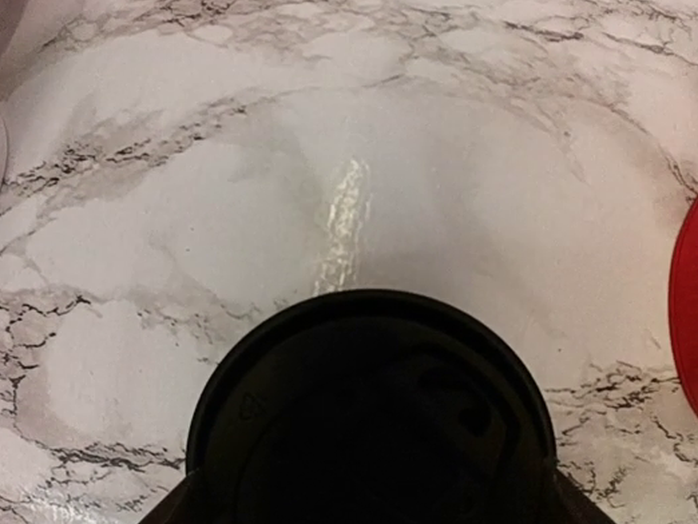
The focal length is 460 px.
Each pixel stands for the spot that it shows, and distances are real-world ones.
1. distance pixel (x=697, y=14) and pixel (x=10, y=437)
31.6 cm
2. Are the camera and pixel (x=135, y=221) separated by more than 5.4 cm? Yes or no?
yes
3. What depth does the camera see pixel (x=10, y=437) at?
12.0 cm
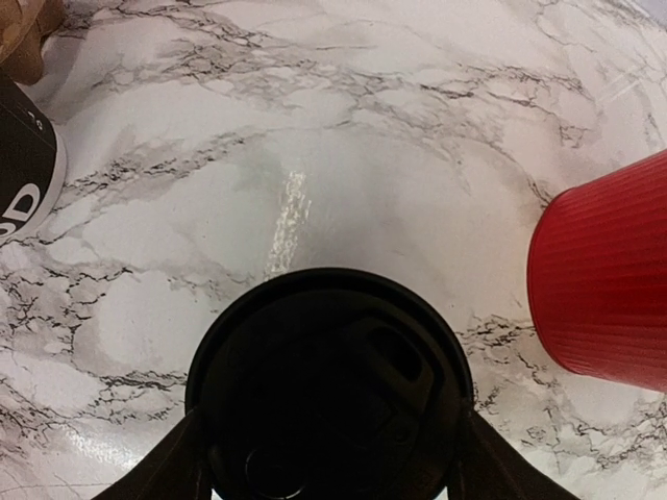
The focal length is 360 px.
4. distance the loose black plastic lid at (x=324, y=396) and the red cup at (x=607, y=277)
11.2 cm
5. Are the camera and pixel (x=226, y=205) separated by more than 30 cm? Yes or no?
no
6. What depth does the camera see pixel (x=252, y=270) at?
14.6 cm
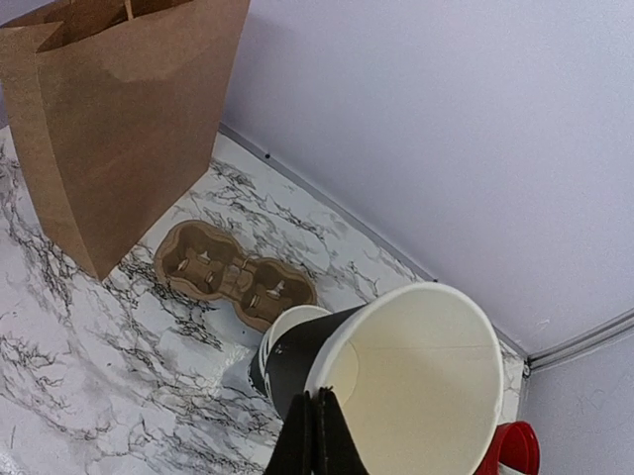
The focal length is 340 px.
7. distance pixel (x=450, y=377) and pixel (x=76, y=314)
41.2 cm
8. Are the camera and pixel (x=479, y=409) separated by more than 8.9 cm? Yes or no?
yes
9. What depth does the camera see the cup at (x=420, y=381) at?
14.8 cm
